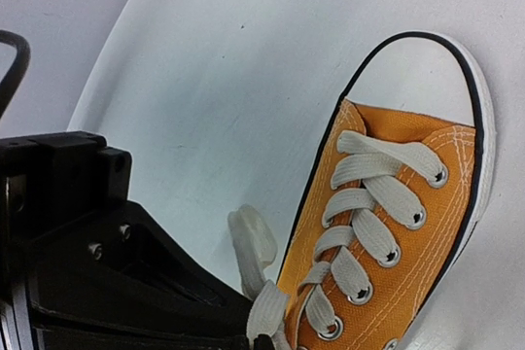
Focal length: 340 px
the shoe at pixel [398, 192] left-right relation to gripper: right
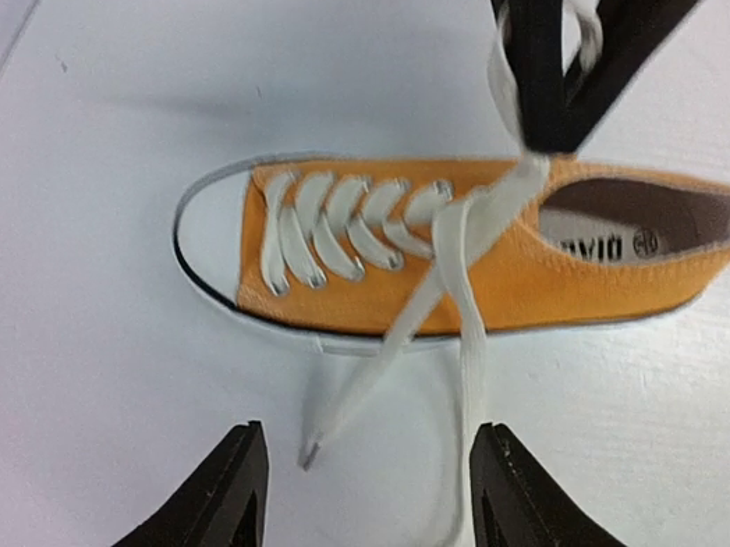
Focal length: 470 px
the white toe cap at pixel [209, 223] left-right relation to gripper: left
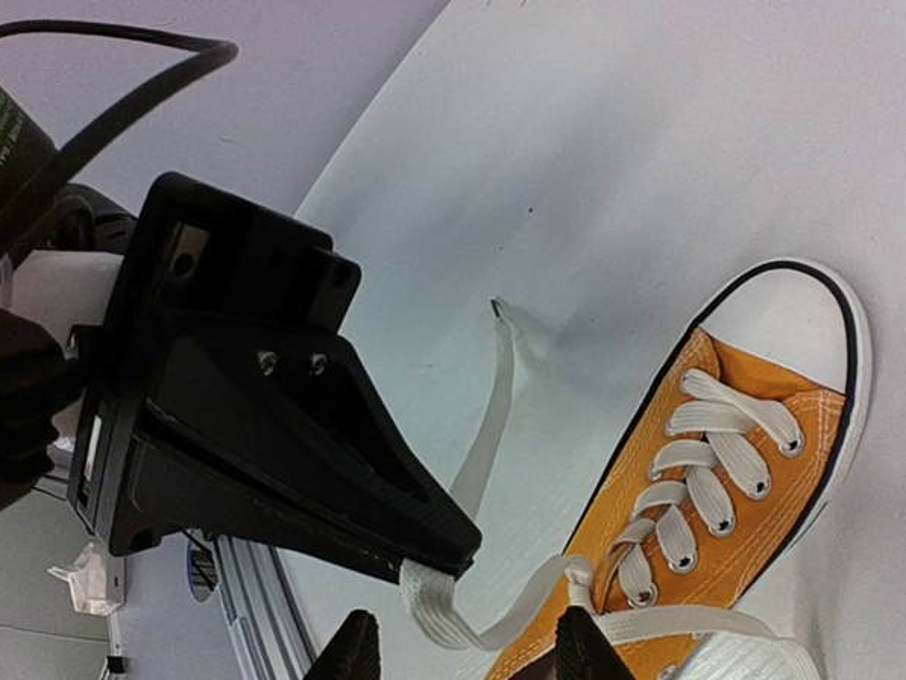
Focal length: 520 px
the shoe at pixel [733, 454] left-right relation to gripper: right
